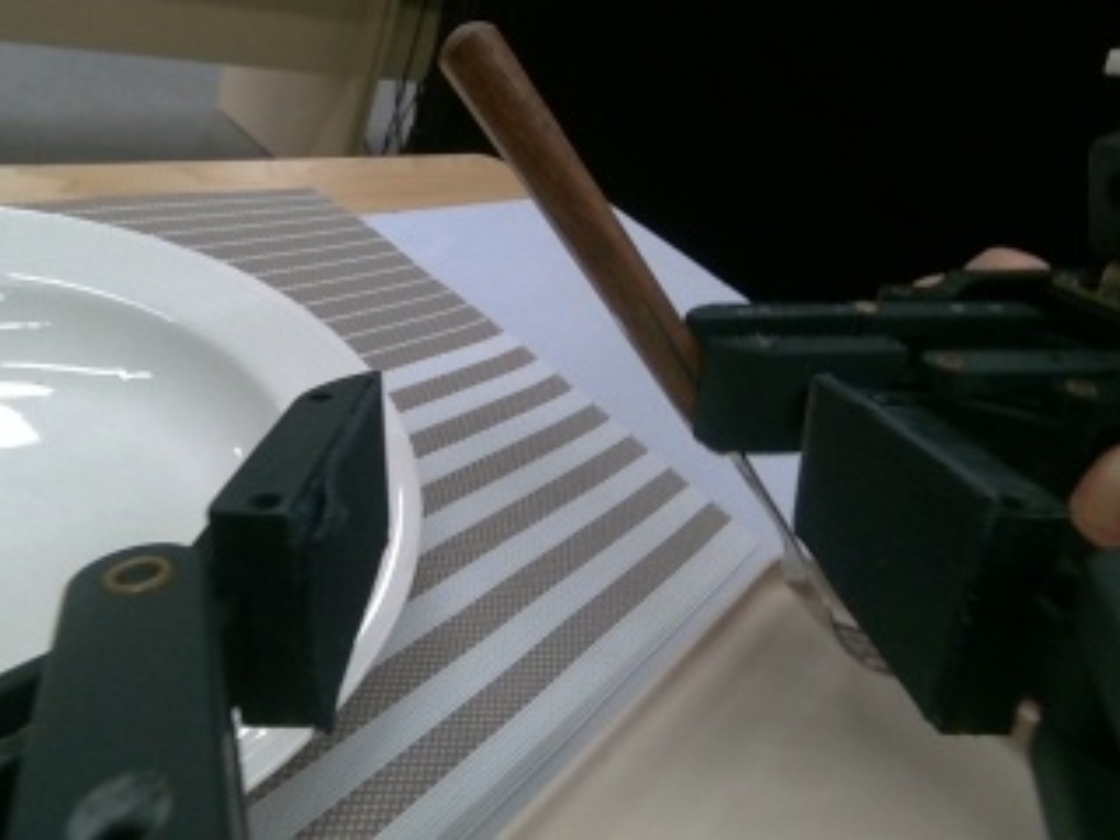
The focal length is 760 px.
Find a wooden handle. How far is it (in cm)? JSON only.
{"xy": [477, 64], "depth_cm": 12.3}
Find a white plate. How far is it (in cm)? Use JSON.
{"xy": [40, 372], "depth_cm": 23.0}
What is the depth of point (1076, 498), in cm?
14.0
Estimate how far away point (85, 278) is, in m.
0.242
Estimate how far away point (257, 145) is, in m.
2.096
